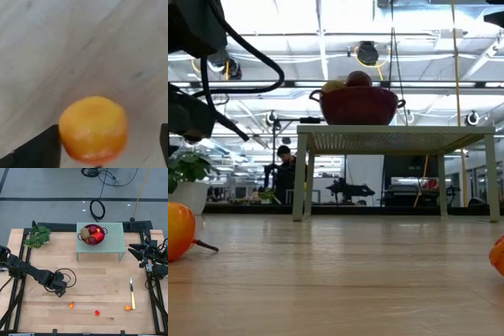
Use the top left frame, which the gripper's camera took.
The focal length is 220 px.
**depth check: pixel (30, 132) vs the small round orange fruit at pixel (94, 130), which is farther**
Pixel (30, 132).

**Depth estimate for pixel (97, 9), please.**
10.3 centimeters.

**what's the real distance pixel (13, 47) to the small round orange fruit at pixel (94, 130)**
5.6 centimeters.

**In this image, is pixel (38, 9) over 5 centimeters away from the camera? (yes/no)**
Yes.

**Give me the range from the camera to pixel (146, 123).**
11.4 centimeters.

